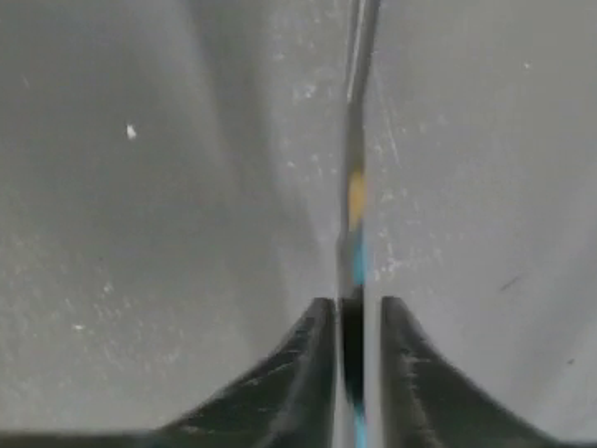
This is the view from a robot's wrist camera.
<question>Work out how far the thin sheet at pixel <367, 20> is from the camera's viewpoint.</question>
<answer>about 162 mm</answer>
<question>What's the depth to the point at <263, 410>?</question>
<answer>about 85 mm</answer>
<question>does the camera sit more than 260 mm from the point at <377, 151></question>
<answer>nope</answer>
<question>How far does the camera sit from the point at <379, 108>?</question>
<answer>about 170 mm</answer>
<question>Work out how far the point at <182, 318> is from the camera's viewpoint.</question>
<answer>about 176 mm</answer>
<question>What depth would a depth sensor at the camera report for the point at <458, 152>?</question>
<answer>about 179 mm</answer>
